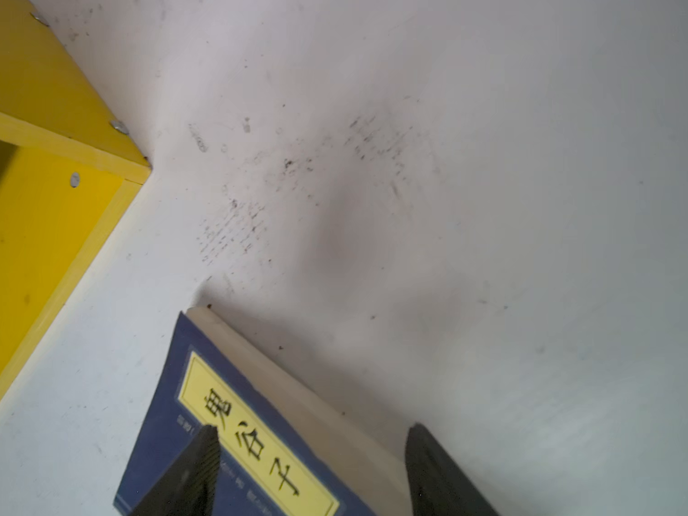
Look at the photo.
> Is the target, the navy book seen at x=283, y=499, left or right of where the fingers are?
left
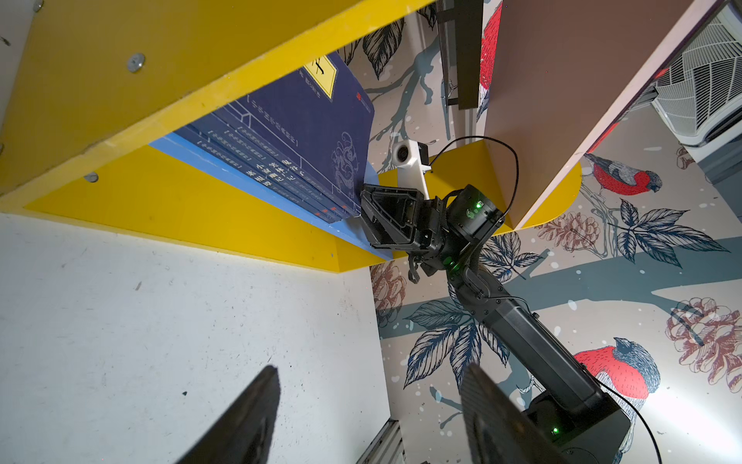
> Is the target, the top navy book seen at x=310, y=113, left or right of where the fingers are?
left
